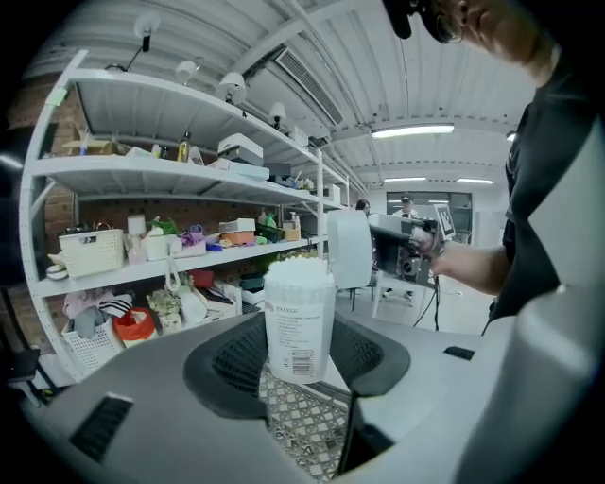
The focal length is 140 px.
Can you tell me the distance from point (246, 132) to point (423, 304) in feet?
7.143

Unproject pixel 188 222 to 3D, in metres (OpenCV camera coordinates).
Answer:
(-0.908, -0.154, 1.002)

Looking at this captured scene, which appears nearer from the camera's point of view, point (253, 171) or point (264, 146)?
point (253, 171)

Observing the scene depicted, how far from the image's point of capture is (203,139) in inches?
32.61

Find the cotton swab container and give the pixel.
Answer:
[301,326]

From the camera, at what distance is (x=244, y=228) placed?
2.874ft

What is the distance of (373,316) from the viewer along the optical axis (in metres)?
1.374

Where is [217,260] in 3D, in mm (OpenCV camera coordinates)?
(-397, 94, 644)

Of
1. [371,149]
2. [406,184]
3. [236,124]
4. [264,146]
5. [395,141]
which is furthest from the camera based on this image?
[406,184]

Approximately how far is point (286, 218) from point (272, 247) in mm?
990

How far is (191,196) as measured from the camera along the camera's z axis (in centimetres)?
94.6

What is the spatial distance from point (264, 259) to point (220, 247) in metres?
0.814

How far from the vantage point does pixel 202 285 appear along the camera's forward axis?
78.1 centimetres

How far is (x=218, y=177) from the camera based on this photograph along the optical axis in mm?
610

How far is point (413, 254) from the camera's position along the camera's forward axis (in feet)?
0.707

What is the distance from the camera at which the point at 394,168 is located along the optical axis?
10.513 feet

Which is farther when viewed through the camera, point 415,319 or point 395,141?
point 395,141

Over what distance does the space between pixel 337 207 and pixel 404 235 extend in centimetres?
181.8
